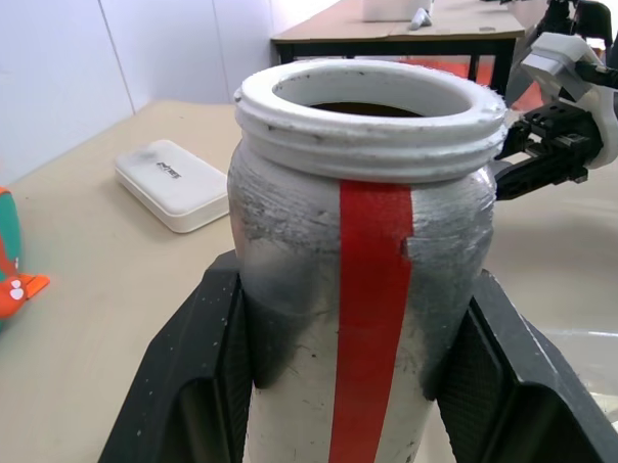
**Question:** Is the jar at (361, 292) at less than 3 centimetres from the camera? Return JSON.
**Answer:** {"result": false}

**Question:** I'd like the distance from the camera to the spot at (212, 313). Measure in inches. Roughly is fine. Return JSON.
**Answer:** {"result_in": 3}

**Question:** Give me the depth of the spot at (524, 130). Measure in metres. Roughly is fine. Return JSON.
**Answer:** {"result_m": 0.31}

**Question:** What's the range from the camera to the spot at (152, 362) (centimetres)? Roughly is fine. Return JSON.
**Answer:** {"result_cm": 6}

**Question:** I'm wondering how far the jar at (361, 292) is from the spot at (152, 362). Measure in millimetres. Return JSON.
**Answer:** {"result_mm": 33}

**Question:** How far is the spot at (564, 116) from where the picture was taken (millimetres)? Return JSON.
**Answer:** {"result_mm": 285}

